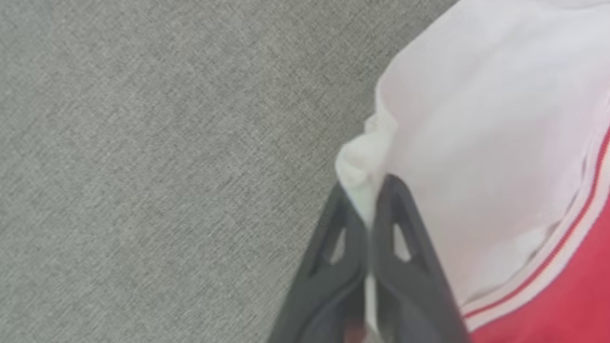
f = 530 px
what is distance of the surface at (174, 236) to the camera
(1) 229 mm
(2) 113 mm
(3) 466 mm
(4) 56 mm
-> (1) 229 mm
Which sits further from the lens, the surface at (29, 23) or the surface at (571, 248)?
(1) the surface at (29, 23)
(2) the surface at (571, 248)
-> (1) the surface at (29, 23)
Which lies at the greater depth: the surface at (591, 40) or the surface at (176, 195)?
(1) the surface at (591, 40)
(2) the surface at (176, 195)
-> (2) the surface at (176, 195)
